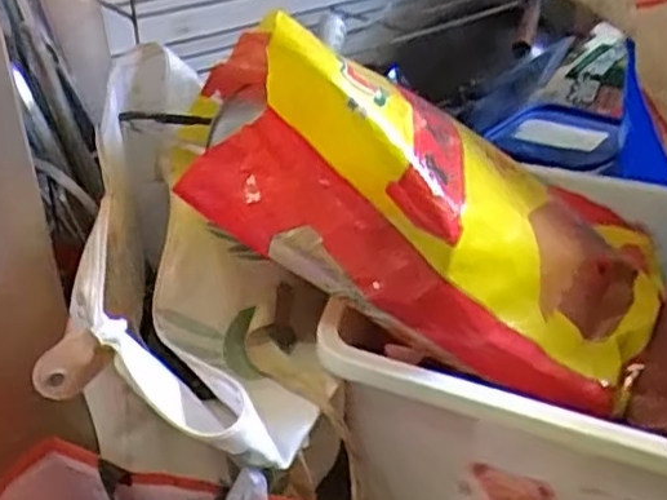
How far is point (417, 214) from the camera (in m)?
0.537
